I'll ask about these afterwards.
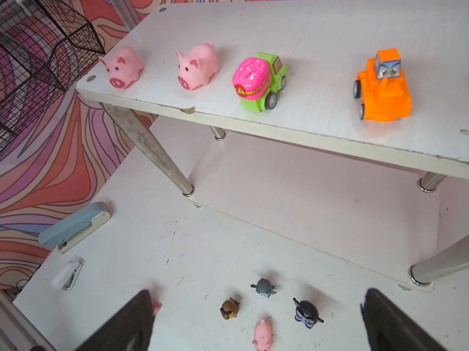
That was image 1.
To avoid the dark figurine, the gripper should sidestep left.
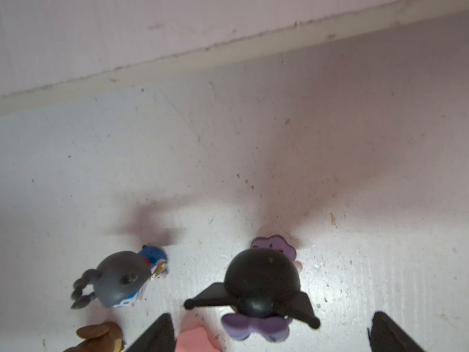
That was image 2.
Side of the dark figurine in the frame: left.
